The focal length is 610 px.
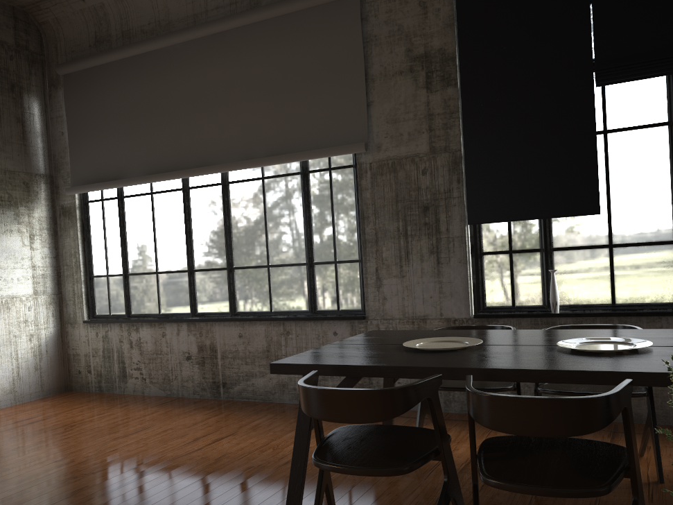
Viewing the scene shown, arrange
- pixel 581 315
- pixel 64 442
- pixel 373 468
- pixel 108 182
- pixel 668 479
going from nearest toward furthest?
pixel 373 468, pixel 668 479, pixel 581 315, pixel 64 442, pixel 108 182

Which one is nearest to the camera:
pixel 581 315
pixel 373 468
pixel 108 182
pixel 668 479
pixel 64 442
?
pixel 373 468

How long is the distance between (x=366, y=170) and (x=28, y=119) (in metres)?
4.94

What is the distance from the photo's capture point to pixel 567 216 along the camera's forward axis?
18.7 ft

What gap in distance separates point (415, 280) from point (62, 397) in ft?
16.9

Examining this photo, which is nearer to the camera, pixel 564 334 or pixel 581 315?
pixel 564 334

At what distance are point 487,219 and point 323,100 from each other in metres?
2.21

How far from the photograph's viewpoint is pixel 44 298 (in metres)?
8.43

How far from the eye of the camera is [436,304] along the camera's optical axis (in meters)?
6.24

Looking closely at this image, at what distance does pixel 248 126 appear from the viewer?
7190 millimetres

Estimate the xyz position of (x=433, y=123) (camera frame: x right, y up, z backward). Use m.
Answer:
(0.98, 1.30, -6.23)

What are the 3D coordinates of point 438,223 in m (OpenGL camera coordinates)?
(1.03, 0.29, -6.22)

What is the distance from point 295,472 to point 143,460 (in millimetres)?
2057

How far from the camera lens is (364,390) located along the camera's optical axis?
2906 mm

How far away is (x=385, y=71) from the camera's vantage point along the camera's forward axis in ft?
21.2

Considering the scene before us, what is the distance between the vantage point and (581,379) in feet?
9.80

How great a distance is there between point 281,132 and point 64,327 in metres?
4.37

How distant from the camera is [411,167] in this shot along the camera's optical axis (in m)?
6.34

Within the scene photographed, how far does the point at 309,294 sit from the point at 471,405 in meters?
4.32

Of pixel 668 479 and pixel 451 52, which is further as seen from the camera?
pixel 451 52

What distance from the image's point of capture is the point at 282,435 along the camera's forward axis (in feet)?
18.8

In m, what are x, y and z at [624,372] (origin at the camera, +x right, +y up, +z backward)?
(1.37, -0.57, -2.90)

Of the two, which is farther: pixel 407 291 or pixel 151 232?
pixel 151 232
